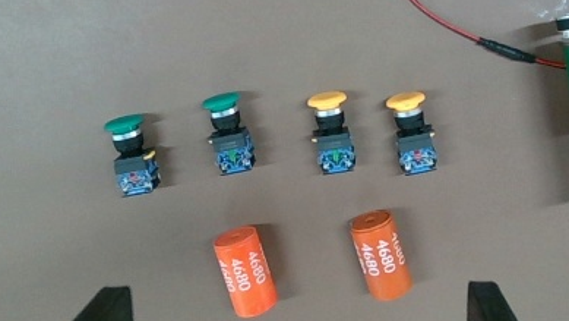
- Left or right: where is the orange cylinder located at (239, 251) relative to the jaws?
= left
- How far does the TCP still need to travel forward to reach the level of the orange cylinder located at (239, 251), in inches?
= 15.4
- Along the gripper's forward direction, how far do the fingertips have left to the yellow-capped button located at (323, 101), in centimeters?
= 39.2
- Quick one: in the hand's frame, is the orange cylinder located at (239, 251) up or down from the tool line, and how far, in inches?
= 5.6 down
